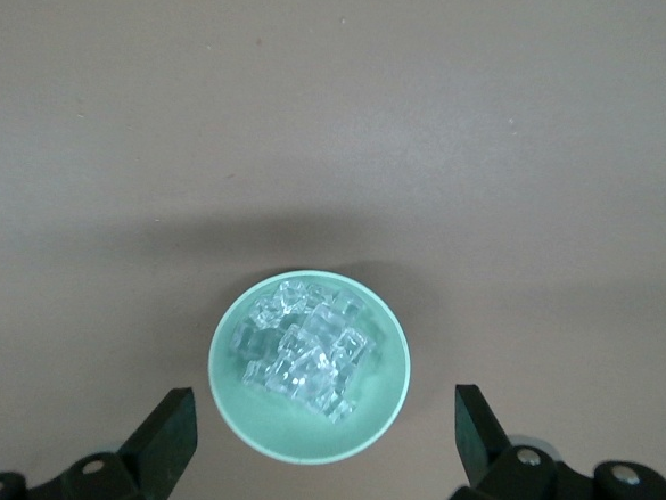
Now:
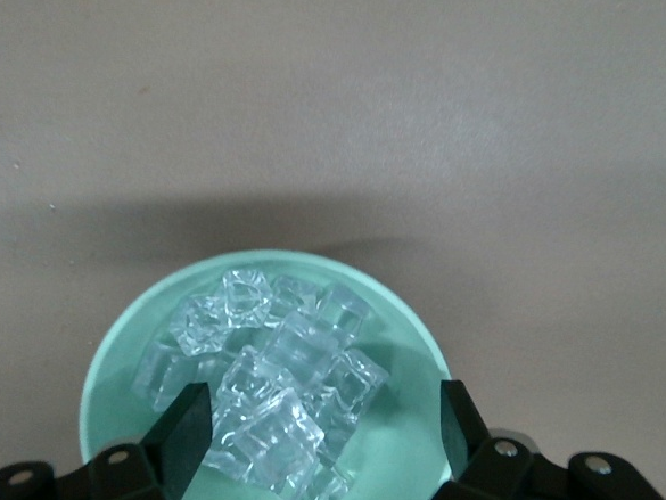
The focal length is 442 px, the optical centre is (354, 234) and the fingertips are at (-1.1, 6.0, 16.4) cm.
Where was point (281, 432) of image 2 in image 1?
[313, 369]
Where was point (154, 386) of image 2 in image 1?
[242, 346]
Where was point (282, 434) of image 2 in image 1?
[314, 370]
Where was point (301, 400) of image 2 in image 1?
[324, 353]
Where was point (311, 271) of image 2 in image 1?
[329, 281]
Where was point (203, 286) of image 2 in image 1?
[268, 290]
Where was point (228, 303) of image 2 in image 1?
[283, 299]
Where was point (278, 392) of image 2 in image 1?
[312, 348]
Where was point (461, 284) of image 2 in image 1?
[420, 289]
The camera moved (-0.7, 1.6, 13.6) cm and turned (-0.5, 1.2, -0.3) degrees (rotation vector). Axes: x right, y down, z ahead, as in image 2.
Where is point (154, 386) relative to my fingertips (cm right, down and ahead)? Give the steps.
Same point in image 1: (242, 346)
Lens distortion: small
Corrected for the turn = (242, 346) rotated by (0.5, -1.2, 0.3) degrees = (232, 342)
Parallax in x = 232 − 154 = 78 px
Pixels from centre = 232 − 354 = -122 px
Depth = (focal length × move right − pixels from centre × move ahead) / parallax = (442 × (-0.7) − (-122) × 13.6) / 78 = (-309.4 − (-1659.2)) / 78 = 1349.8 / 78 = 17.3 cm
Right of the camera = (x − centre x) × depth / focal length = (154 − 354) × 17.3 / 442 = -7.8 cm
Down from the camera = (y − centre y) × depth / focal length = (386 − 234) × 17.3 / 442 = 5.9 cm
Offset = (right, down, depth) − fingertips = (-7.8, 5.9, 17.3) − (-1.1, 6.0, 16.4) = (-6.7, -0.1, 0.9) cm
Would the fingertips close on that exact spot? no
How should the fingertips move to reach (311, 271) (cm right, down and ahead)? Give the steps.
Same point in image 1: (329, 281)
Lens distortion: small
Corrected for the turn = (329, 281) rotated by (0.5, -1.2, 0.3) degrees = (319, 277)
Parallax in x = 319 − 311 = 8 px, too small to triangulate
Depth ≈ 16.4 cm
Right of the camera = (x − centre x) × depth / focal length = (311 − 354) × 16.4 / 442 = -1.6 cm
Down from the camera = (y − centre y) × depth / focal length = (271 − 234) × 16.4 / 442 = 1.4 cm
Offset = (right, down, depth) − fingertips = (-1.6, 1.4, 16.4) − (-1.1, 6.0, 16.4) = (-0.5, -4.6, 0.0) cm
Would the fingertips close on that exact spot? no
